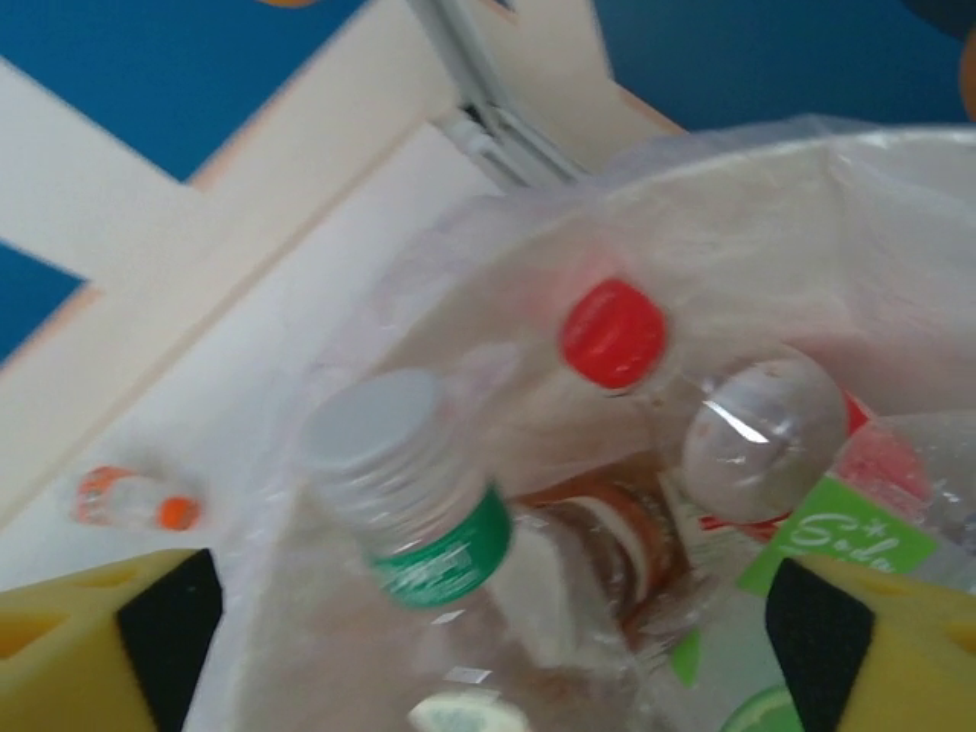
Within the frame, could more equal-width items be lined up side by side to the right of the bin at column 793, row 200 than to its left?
No
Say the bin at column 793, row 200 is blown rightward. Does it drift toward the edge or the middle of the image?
The edge
